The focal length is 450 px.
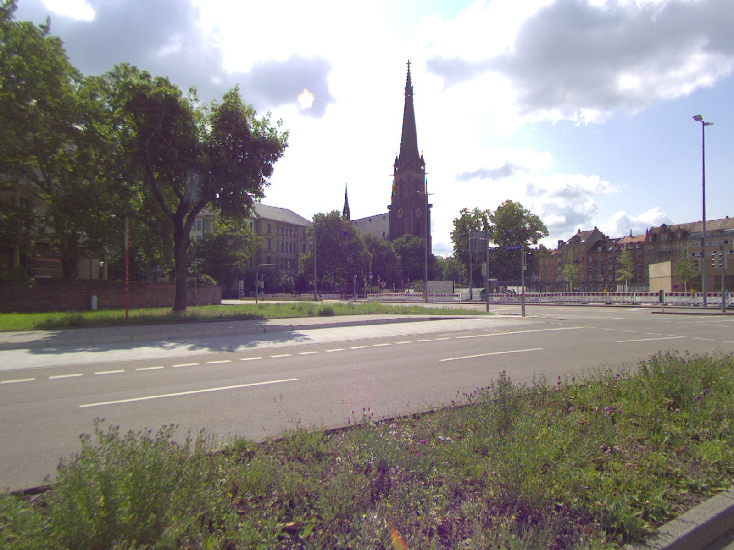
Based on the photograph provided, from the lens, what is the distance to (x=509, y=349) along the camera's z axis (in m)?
9.54

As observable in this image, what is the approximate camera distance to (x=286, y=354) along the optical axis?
971 centimetres

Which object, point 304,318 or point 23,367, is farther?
point 304,318

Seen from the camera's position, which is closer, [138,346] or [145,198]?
[138,346]

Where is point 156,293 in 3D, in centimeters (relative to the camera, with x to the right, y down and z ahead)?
(-1916, 159, 4053)

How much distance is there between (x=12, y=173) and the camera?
1509 inches

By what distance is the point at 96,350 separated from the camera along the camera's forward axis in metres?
10.7

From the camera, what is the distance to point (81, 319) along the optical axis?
48.5 feet

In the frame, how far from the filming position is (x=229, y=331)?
14.4 metres

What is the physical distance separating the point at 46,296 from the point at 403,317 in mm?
27303

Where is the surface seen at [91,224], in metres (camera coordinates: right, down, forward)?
(-18.48, -3.24, 29.84)

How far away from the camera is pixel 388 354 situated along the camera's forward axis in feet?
30.9

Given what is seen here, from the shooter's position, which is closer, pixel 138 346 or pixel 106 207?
pixel 138 346

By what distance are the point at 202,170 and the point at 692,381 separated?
18641mm

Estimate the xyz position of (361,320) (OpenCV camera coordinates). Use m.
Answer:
(-0.23, 1.63, 16.98)

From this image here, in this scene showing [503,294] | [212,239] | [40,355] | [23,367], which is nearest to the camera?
[23,367]

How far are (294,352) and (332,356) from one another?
120cm

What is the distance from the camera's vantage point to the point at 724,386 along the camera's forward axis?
5.41 m

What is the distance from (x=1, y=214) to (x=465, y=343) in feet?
123

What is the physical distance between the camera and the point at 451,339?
11.3m

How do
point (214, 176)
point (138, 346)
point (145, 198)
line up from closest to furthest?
point (138, 346), point (214, 176), point (145, 198)

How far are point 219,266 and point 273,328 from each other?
45881mm

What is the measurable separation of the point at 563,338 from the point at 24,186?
151ft
